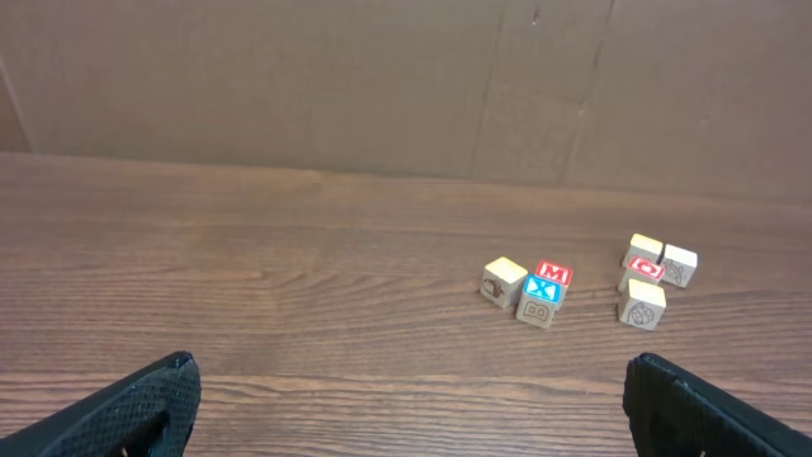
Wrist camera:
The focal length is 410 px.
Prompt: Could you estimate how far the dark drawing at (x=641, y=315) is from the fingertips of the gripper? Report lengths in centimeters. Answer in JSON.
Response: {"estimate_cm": 34.4}

